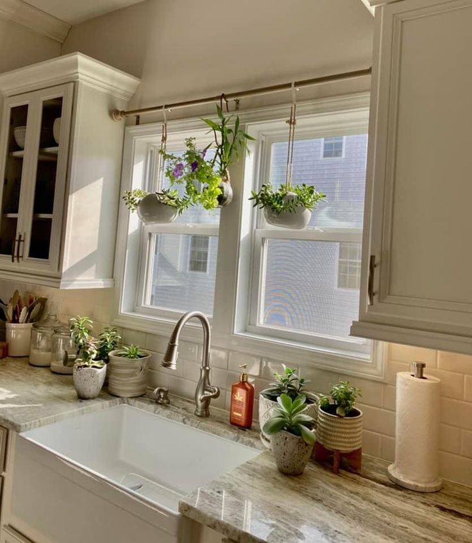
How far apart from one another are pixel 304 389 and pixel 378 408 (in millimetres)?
273

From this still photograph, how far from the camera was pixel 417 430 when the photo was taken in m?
1.27

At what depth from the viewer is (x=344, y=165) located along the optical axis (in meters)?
1.72

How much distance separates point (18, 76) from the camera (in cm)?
221

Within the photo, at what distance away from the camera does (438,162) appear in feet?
3.57

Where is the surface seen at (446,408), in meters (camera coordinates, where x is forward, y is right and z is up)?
(1.36, 0.67, -0.43)

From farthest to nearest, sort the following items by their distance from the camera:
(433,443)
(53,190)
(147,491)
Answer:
1. (53,190)
2. (147,491)
3. (433,443)

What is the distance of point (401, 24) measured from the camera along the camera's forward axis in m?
1.17

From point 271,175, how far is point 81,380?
1.21 metres

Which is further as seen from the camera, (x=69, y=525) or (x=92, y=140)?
(x=92, y=140)

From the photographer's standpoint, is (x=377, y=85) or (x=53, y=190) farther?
(x=53, y=190)

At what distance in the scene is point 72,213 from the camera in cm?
204

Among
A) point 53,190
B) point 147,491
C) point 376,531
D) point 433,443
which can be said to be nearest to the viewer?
point 376,531

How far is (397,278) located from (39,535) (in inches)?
56.2

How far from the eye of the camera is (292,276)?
1.82 meters

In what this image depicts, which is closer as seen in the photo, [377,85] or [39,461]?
[377,85]

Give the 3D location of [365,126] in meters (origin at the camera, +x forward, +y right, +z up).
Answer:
(1.65, 0.50, 0.56)

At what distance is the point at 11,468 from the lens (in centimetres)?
157

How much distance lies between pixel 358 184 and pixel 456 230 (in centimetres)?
67

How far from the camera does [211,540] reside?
3.72ft

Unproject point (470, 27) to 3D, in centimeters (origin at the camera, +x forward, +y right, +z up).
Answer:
(107, 59, 61)

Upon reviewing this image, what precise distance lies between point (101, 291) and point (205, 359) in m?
0.84

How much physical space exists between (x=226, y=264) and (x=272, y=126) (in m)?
0.62
